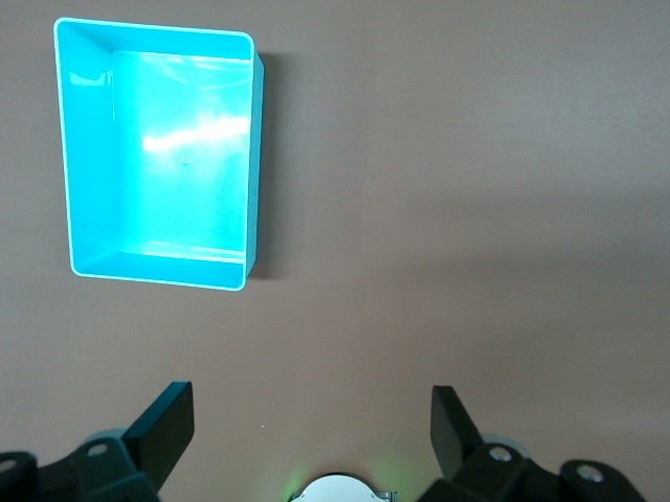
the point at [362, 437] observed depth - 714 mm.
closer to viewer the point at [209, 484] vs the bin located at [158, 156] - The bin located at [158, 156].
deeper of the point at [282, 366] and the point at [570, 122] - The point at [282, 366].
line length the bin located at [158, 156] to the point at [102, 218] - 123 mm.
